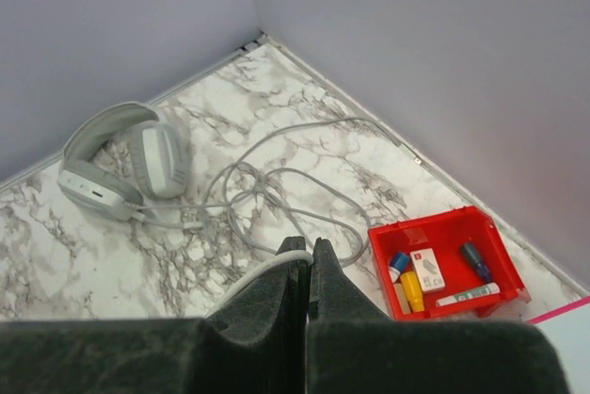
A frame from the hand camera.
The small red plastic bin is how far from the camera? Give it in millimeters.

531 millimeters

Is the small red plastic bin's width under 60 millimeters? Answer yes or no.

no

